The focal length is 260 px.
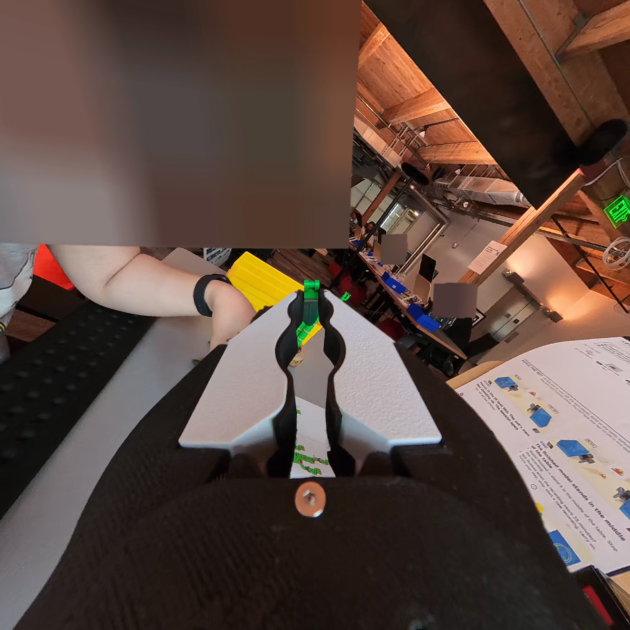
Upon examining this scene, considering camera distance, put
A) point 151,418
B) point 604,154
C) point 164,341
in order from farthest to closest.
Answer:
point 604,154 > point 164,341 > point 151,418

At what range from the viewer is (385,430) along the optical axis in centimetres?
6.7

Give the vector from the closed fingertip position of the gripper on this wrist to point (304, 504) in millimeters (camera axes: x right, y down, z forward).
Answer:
(0, 50, -101)

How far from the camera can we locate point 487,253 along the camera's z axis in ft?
11.25

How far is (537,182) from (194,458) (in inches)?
159.25

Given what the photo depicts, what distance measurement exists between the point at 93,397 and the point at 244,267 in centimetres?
57.1

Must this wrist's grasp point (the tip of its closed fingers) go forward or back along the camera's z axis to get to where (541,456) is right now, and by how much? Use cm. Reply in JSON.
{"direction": "forward", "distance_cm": 23.5}

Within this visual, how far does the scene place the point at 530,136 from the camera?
2.67m

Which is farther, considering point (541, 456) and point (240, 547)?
point (541, 456)

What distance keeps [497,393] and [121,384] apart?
2.052 feet

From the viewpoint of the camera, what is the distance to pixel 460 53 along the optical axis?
229.6 centimetres

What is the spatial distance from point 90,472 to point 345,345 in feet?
1.18

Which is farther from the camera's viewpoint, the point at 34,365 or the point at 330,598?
the point at 34,365

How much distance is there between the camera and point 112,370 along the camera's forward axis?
0.38 meters

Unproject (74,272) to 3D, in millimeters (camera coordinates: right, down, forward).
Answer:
(-359, -64, 395)

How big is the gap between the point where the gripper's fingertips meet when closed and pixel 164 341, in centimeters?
44.3

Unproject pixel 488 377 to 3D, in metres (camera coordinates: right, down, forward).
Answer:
(0.338, 0.123, 0.516)

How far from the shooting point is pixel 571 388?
1.410ft

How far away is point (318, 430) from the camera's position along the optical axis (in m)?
0.55

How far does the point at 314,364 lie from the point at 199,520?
2.353 ft

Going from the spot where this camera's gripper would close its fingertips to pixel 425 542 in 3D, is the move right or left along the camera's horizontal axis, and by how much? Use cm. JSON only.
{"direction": "right", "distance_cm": 2.0}

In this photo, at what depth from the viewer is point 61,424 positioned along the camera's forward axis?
28.9cm

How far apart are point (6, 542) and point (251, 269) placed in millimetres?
714

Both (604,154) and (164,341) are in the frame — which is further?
(604,154)

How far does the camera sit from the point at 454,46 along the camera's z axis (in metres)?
2.27

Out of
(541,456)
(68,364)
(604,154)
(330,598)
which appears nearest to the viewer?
(330,598)

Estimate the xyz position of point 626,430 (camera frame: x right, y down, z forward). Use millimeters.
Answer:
(423, 157, 359)
